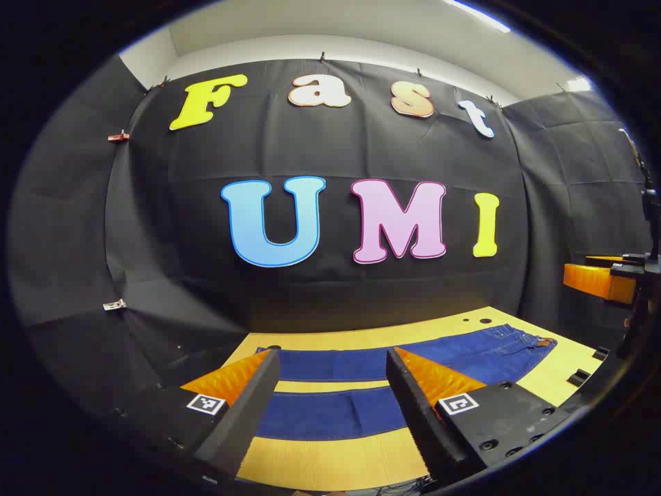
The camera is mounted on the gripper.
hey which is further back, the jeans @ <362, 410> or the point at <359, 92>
the point at <359, 92>

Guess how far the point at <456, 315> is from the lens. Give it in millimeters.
~867 mm

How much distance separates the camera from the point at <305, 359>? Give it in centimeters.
~62.5 cm

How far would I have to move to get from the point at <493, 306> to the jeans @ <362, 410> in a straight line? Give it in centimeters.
~86.7 cm

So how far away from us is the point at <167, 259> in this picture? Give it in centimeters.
~70.3 cm

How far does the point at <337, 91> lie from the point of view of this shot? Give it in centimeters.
~73.4 cm

